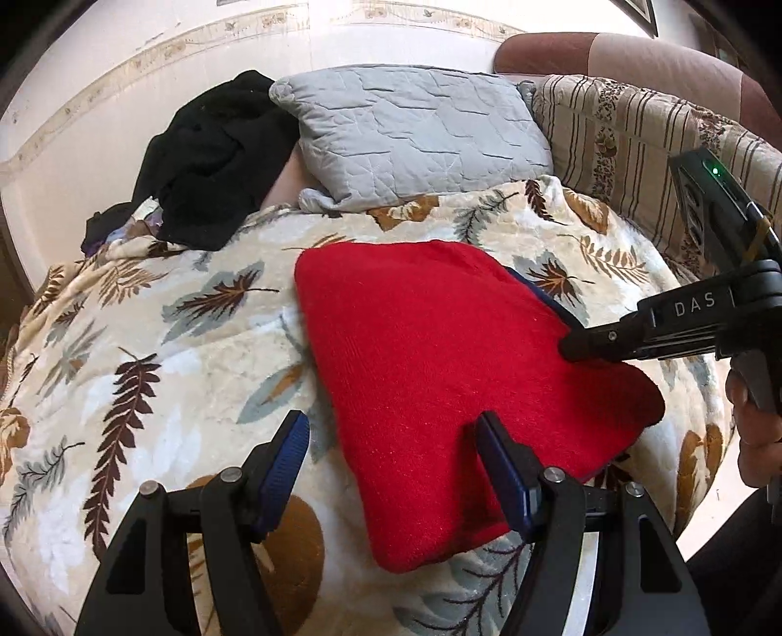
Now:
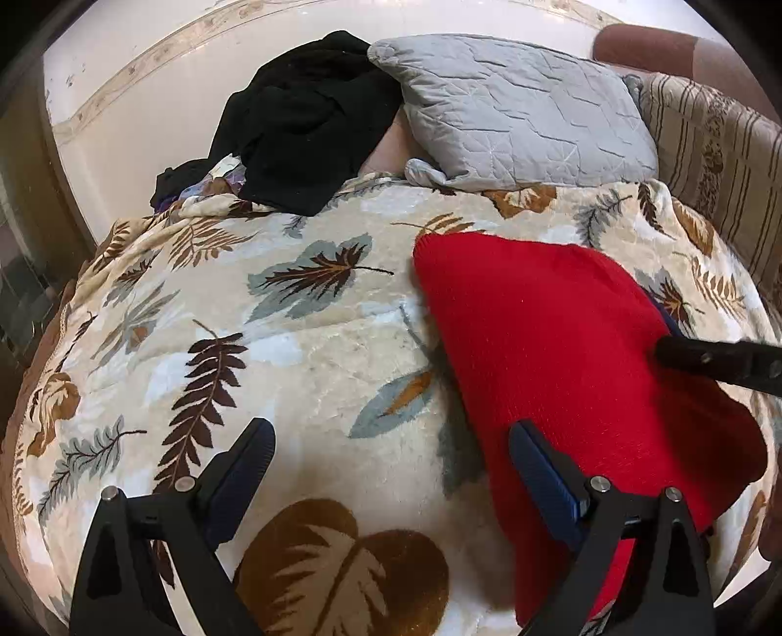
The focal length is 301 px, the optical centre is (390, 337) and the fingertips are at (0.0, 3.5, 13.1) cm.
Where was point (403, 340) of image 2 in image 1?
[281, 342]
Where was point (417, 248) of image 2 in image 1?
[297, 265]
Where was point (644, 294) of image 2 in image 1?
[508, 273]
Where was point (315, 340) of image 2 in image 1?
[212, 351]
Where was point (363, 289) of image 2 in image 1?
[252, 306]
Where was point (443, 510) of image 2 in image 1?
[312, 474]
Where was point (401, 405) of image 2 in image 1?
[277, 394]
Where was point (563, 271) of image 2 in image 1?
[421, 263]
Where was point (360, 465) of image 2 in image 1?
[245, 444]
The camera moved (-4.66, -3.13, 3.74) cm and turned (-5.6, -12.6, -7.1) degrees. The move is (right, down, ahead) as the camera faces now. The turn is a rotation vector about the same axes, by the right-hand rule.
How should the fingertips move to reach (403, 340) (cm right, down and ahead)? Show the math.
Same point in image 1: (281, 342)
Lens distortion: too large to triangulate
Depth by eye ~ 22.9 cm
Right of the camera = (x - centre x) * depth / focal length = (403 - 390) * 22.9 / 301 = 1.0 cm
Down from the camera = (y - centre y) * depth / focal length = (340 - 337) * 22.9 / 301 = 0.2 cm
From the fingertips = (right, down, depth) - fingertips = (1.0, 0.2, 22.9) - (0.0, 3.5, 13.1) = (1.0, -3.3, 9.8) cm
Would the fingertips close on that exact spot? no
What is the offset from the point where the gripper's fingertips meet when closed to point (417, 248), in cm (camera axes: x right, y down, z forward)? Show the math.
Same point in image 1: (297, 265)
Lens distortion: too large to triangulate
Depth by eye ~ 26.6 cm
Right of the camera ~ 2.5 cm
Down from the camera ~ -8.1 cm
From the fingertips = (right, down, depth) - fingertips = (2.5, -8.1, 26.6) - (0.0, 3.5, 13.1) = (2.5, -11.6, 13.5) cm
Would the fingertips close on that exact spot? no
